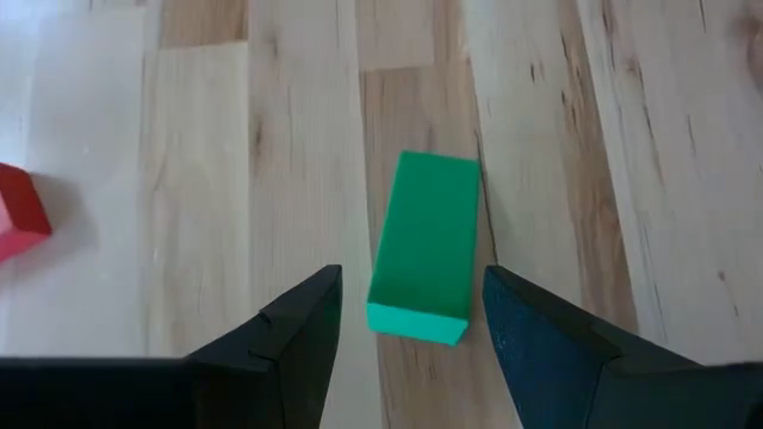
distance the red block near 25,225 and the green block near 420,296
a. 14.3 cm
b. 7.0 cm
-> a
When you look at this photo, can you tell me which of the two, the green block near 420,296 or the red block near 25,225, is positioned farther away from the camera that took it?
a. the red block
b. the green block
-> a
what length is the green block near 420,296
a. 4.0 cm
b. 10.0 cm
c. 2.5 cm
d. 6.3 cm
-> d
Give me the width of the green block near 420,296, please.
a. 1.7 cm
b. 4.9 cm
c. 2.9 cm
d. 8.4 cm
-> c
